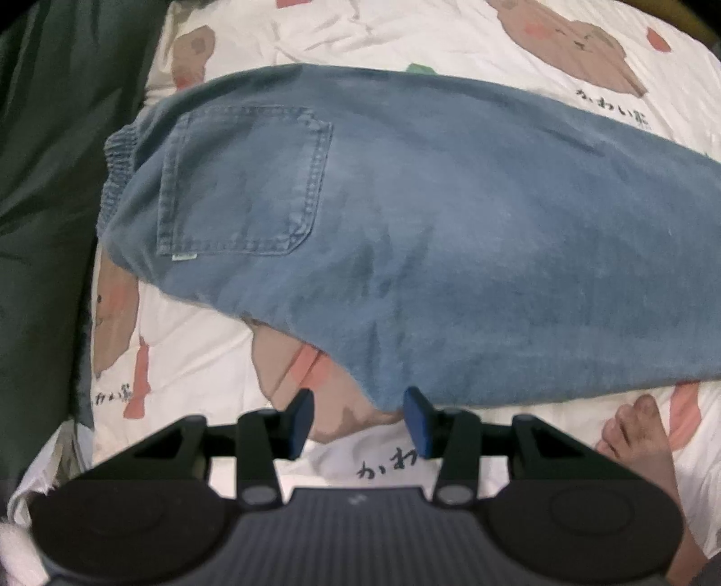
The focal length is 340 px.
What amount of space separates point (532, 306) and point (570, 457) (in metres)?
0.177

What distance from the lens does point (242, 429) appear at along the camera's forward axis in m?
0.088

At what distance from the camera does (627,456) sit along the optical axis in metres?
0.201

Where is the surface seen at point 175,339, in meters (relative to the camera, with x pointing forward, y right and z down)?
(0.301, -0.182, 0.025)

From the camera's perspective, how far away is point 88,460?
31.9 cm

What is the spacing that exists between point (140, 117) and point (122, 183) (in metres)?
0.074

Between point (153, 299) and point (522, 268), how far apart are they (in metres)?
0.353

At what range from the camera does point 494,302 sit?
0.747ft

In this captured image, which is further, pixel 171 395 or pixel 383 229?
pixel 171 395

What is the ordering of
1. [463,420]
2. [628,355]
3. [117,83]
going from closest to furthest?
[463,420]
[628,355]
[117,83]

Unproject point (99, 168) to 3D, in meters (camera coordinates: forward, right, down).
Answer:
(0.304, -0.330, -0.188)

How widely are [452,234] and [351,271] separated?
0.079 m

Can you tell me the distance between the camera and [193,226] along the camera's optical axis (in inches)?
10.11

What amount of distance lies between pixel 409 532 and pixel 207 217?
0.893 ft

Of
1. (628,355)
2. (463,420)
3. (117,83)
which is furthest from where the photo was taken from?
(117,83)

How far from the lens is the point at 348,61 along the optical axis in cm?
28.9

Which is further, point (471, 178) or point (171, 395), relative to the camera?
point (171, 395)

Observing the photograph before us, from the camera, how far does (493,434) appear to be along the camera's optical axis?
90mm

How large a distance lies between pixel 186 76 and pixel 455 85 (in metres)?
0.328

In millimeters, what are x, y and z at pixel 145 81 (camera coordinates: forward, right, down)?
(296, -282, -313)

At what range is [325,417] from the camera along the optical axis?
258 mm

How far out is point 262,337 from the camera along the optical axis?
0.913ft

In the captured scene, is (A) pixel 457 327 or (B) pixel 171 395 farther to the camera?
(B) pixel 171 395
